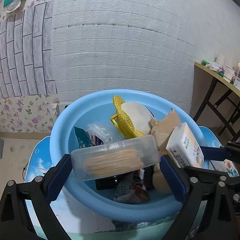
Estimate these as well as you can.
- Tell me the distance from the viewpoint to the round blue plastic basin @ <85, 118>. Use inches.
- 8.6 in
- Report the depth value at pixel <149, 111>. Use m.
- 0.187 m
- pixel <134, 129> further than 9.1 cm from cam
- Yes
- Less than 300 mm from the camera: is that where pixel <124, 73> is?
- No
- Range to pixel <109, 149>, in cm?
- 9.8 cm
